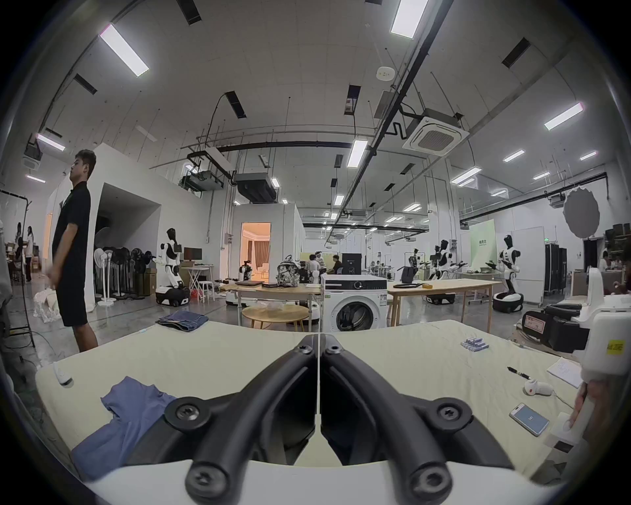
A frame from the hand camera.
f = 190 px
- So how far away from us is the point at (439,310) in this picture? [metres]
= 3.39
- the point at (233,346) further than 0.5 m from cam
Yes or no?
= Yes.
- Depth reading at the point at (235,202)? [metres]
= 6.75
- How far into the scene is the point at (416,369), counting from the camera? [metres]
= 0.60
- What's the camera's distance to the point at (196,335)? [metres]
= 0.82
